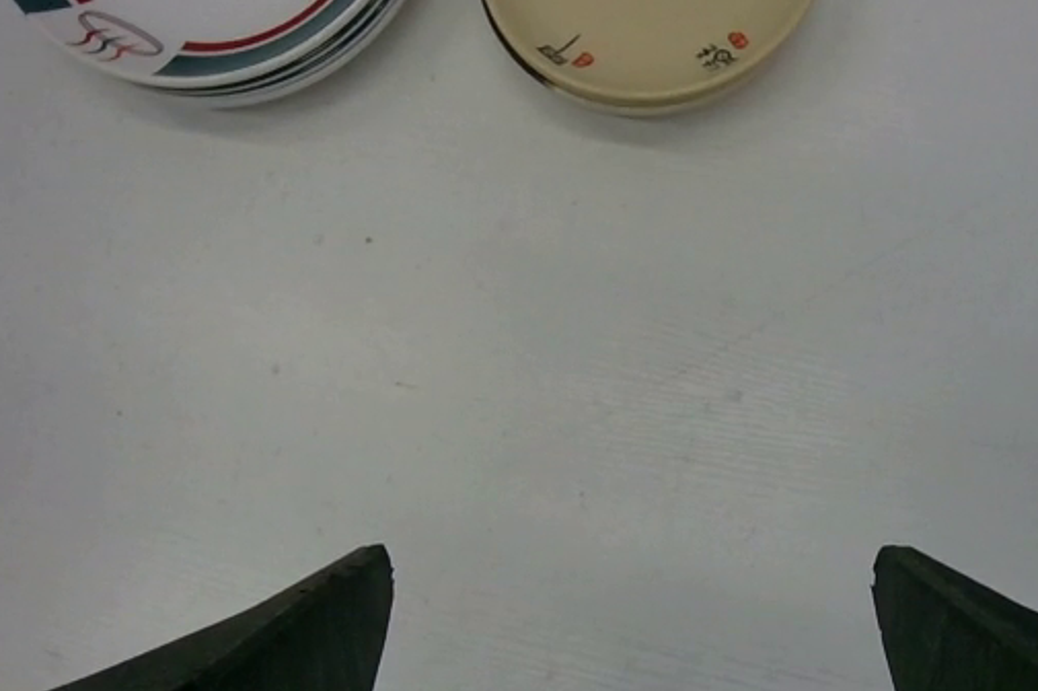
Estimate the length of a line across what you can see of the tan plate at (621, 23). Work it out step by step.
Actual span ≈ 13.1 cm
Edges: (496, 24), (796, 24)
Apparent span = 796 - 496 = 300 px
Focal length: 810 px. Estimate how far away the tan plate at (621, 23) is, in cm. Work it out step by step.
Distance = focal length · actual span / apparent span = 810 · 13.1 / 300 = 35.4 cm
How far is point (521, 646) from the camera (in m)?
0.355
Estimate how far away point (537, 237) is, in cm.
37.0
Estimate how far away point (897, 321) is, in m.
0.357
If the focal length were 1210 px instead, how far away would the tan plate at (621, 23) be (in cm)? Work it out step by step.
Distance = focal length · actual span / apparent span = 1210 · 13.1 / 300 = 52.8 cm
